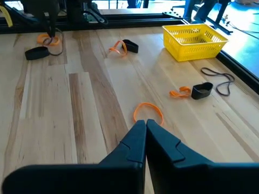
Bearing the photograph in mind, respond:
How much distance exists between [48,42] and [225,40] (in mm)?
477

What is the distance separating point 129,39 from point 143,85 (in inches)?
8.51

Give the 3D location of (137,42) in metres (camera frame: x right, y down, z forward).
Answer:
(0.024, -0.162, 0.524)

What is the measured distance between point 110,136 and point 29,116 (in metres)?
0.146

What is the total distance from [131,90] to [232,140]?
0.682ft

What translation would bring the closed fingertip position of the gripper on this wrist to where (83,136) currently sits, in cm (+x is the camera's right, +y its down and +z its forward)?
(-8.6, 4.4, 17.4)

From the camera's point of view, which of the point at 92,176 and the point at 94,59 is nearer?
the point at 92,176

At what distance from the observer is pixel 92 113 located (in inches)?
12.51

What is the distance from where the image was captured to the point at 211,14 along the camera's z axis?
10.267ft

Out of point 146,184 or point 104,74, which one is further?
point 104,74

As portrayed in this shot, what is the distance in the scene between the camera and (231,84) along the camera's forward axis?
0.416m

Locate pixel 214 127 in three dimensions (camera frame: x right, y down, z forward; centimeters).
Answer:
(15.6, 5.6, 31.8)

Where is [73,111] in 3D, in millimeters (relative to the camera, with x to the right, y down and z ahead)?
(-102, 27, 317)

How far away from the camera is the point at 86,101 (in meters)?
0.338

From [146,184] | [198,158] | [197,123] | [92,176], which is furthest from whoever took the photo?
[197,123]

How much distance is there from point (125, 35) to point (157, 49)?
0.389 ft

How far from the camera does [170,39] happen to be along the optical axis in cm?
46.3

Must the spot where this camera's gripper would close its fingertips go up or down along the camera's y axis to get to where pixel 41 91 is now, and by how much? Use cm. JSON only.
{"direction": "up", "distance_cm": 2.9}

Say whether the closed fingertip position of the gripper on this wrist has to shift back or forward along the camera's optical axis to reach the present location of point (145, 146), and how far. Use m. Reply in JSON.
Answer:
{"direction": "back", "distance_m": 0.035}

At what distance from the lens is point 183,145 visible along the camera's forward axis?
0.071 meters

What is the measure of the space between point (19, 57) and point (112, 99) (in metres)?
0.261

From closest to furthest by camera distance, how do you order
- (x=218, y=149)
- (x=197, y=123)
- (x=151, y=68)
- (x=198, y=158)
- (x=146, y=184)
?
(x=198, y=158) → (x=146, y=184) → (x=218, y=149) → (x=197, y=123) → (x=151, y=68)

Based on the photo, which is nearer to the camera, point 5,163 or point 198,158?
point 198,158

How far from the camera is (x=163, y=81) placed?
1.324ft

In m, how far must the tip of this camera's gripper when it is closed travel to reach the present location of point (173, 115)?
0.233

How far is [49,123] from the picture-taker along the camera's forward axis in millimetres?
296

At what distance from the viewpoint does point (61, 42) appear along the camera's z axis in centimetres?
48.9
